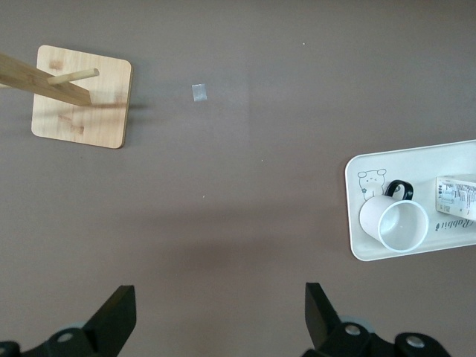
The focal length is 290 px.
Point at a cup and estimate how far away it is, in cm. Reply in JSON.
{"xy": [399, 223], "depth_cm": 58.6}
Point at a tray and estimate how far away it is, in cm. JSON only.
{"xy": [417, 165], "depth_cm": 57.8}
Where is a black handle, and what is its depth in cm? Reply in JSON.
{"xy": [409, 189], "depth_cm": 51.6}
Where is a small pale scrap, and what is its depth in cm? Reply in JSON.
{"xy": [198, 89], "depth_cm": 53.2}
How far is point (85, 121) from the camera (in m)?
0.514
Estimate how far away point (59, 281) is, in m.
0.558
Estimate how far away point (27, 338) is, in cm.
56.7
